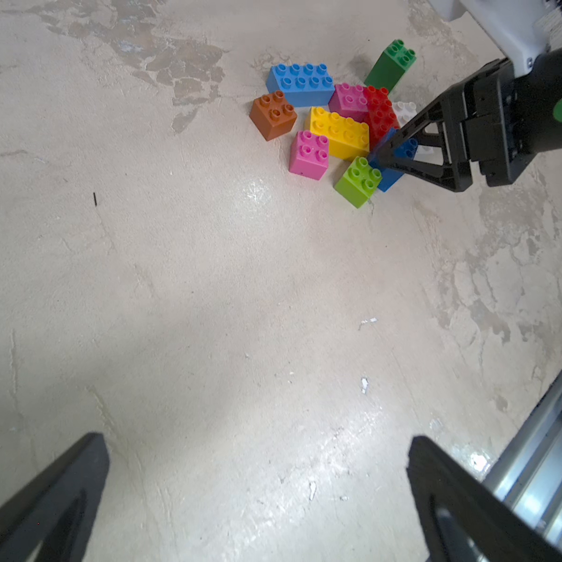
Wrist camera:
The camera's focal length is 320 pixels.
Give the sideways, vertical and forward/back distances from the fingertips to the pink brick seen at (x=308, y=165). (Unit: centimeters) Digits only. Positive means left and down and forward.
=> [-4.3, -4.0, 23.1]
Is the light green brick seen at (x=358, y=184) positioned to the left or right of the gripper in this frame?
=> right
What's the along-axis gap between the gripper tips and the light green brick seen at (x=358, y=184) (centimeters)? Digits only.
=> 22.7
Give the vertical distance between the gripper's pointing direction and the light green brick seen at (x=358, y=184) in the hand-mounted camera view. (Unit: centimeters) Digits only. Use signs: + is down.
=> -2.5
